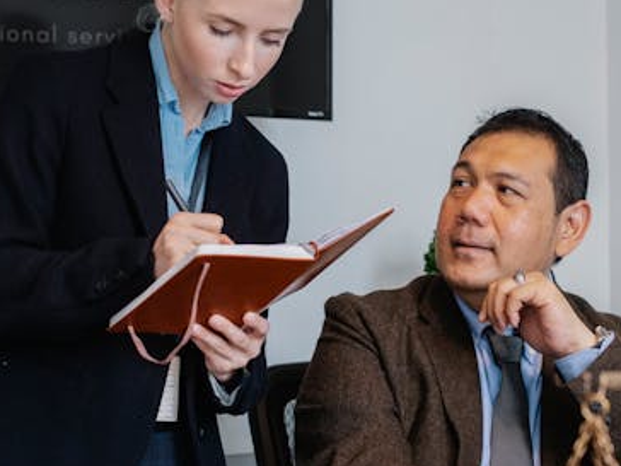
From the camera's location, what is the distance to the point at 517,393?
1976 mm

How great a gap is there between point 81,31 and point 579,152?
43.2 inches

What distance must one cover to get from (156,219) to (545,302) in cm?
54

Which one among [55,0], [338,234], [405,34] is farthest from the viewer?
[405,34]

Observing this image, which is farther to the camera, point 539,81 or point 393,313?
point 539,81

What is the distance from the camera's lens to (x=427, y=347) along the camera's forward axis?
1.98 meters

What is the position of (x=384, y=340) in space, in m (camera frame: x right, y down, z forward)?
(0.10, 0.14, 1.97)

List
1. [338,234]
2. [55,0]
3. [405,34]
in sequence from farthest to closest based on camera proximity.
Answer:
[405,34]
[55,0]
[338,234]

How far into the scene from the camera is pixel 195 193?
6.95 feet

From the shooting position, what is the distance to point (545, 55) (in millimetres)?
3546

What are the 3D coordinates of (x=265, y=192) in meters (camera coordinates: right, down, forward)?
(-0.07, -0.06, 2.15)

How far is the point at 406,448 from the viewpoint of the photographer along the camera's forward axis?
1.88 m

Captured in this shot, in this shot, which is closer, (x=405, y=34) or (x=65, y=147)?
(x=65, y=147)

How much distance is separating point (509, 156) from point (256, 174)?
0.36 m

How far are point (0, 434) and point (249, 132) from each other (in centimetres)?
58

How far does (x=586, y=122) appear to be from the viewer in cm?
360

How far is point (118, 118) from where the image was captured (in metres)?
2.02

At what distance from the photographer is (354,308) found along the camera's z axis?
6.61 ft

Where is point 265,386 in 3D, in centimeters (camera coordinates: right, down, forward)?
(-6, 22, 213)

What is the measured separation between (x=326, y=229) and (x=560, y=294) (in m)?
1.35

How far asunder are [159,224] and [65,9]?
92 centimetres

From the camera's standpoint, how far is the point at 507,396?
1.97 m
